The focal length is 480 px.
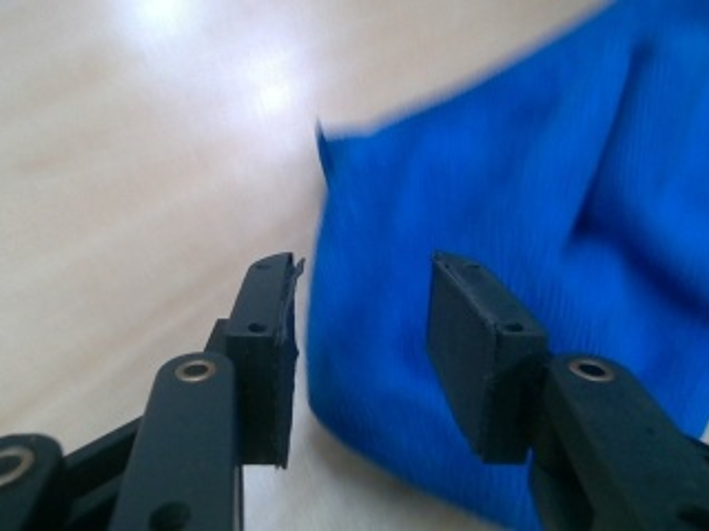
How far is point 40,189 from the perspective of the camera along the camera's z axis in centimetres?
18.7

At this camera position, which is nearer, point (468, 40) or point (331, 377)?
point (331, 377)

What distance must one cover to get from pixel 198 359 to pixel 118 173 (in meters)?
0.155

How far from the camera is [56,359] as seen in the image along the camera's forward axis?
0.477ft

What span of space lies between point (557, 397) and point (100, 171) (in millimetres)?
194

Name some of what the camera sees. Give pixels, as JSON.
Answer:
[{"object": "blue cloth", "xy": [561, 189]}]

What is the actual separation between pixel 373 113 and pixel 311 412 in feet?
0.464

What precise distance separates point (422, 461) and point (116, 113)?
0.664 feet

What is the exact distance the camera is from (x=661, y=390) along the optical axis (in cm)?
13.6

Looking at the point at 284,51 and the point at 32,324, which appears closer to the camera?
the point at 32,324

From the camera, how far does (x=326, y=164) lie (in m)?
0.193

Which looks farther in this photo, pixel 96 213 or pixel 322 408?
pixel 96 213

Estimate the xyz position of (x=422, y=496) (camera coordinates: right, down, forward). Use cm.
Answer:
(1.6, 5.7, 12.0)

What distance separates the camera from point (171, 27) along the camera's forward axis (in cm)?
26.2

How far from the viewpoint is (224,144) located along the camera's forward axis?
0.206 m

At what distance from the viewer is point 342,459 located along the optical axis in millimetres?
133

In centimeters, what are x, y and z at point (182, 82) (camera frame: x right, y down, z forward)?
(-8.6, -9.1, 23.2)

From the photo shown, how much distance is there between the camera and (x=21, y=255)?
0.168 m
